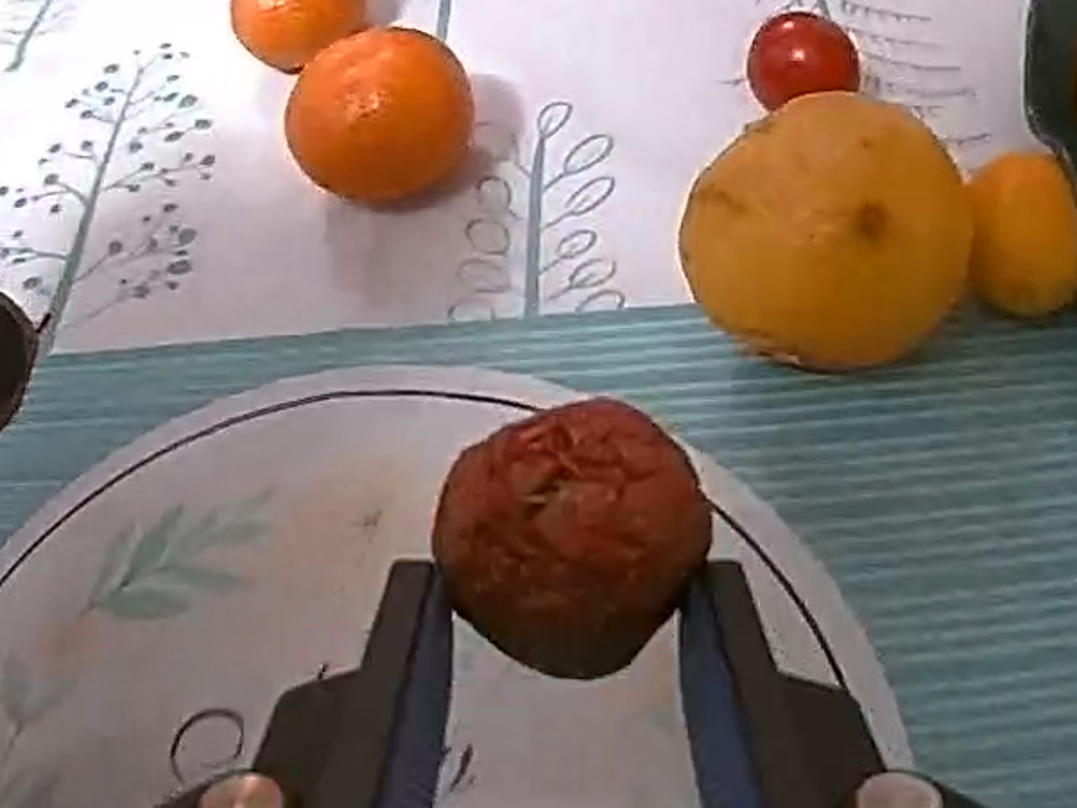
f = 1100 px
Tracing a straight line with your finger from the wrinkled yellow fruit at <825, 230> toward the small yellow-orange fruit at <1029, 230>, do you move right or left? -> right
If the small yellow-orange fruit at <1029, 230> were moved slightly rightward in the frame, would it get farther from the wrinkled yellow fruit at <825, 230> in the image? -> yes
